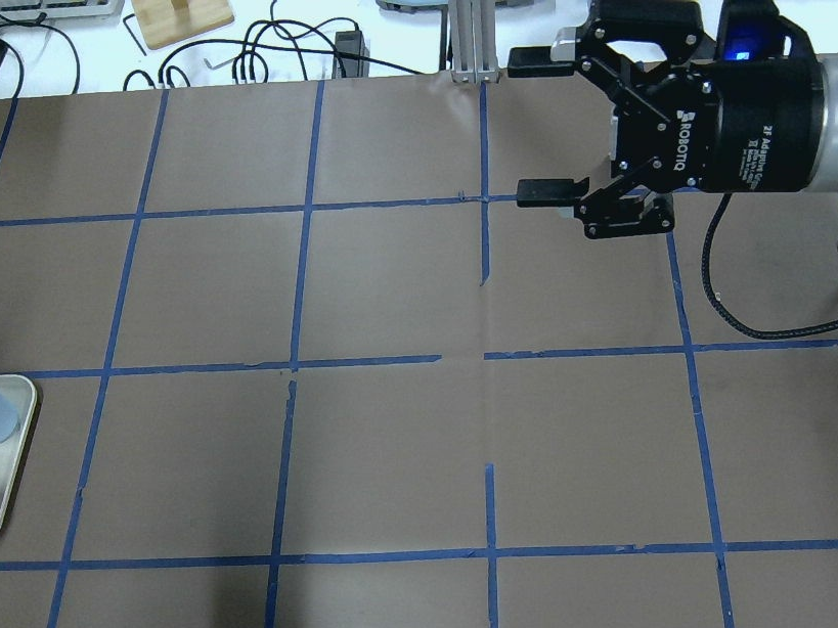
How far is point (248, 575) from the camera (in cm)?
79.4
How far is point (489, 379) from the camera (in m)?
0.868
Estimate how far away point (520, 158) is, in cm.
100.6
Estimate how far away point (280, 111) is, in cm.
107.1
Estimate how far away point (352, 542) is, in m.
0.798
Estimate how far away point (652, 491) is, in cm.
80.4
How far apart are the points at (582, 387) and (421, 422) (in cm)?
19.9
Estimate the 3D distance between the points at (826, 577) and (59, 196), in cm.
111.3
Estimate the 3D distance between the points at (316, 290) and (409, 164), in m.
0.233
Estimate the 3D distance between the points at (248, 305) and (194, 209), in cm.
18.0
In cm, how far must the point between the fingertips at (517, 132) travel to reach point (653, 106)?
8.6
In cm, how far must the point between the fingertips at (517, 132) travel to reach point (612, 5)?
9.5
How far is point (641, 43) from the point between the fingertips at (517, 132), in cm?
9.8
